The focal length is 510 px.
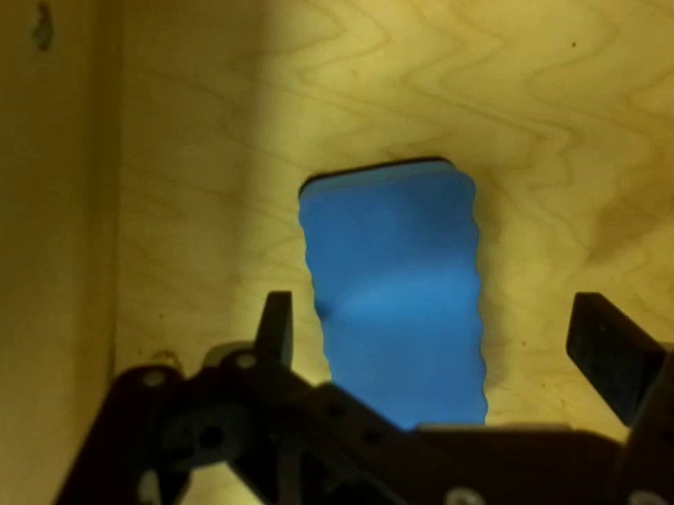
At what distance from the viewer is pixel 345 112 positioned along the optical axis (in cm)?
17.7

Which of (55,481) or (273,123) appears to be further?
(273,123)

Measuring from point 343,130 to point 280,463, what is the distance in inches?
4.62

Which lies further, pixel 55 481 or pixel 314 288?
pixel 314 288

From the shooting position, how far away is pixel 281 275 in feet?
0.653

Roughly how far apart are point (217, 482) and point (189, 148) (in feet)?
0.506

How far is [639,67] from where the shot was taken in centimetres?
17.6

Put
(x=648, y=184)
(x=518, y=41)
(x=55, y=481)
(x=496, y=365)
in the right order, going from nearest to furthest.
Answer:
(x=55, y=481), (x=518, y=41), (x=648, y=184), (x=496, y=365)

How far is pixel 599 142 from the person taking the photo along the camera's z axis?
0.185 meters

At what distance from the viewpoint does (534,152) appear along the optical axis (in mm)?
186

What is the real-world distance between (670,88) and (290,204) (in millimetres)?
139

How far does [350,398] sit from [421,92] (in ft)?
0.386

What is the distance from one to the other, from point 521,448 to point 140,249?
0.493ft

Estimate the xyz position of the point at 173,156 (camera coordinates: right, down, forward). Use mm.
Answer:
(-57, -33, 179)

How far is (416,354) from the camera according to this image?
196mm

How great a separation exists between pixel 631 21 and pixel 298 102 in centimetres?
11.3

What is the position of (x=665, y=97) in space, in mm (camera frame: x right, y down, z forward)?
(114, -54, 180)

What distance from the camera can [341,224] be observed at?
17.8 centimetres

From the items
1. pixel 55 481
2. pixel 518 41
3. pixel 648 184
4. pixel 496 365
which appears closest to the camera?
pixel 55 481

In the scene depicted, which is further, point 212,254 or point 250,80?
point 212,254

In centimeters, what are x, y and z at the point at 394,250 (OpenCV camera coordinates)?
(2.0, -0.1, 18.1)

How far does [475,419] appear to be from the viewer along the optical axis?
20.9 cm

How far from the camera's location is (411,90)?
0.576 ft
